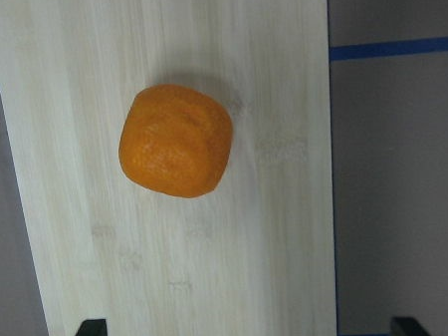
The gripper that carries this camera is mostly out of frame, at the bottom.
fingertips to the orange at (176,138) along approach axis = 12.5 cm
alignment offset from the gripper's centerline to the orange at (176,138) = left: 3.3 cm and up: 6.0 cm
